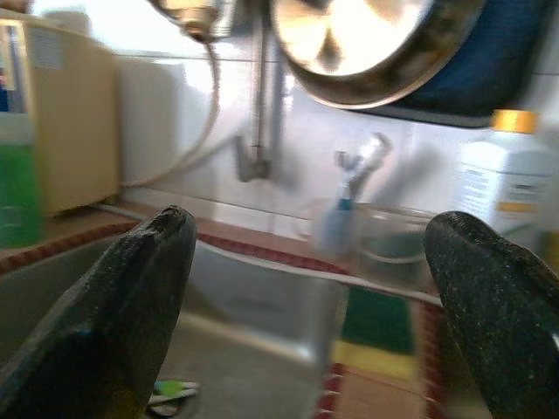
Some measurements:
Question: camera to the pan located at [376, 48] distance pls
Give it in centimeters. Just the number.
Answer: 39.9

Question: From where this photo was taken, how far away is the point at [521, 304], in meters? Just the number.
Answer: 0.063

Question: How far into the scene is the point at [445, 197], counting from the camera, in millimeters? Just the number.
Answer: 482

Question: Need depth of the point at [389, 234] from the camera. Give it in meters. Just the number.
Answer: 0.405

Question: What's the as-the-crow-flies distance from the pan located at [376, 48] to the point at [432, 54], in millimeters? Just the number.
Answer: 64

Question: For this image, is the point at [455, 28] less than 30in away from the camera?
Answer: yes

